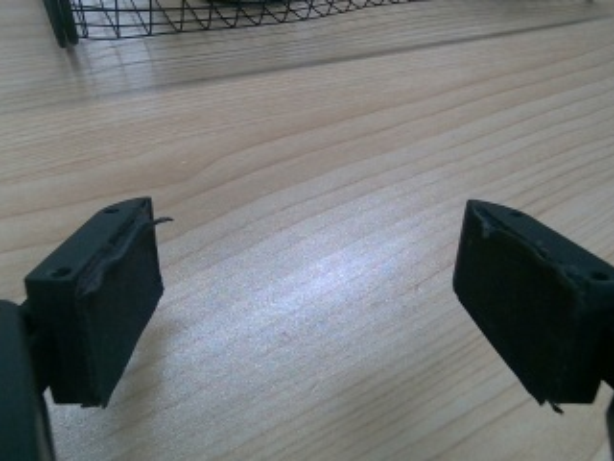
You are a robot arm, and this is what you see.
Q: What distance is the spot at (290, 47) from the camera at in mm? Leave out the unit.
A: 201
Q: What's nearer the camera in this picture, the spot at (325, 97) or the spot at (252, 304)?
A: spot at (252, 304)
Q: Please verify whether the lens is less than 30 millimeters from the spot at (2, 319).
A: no
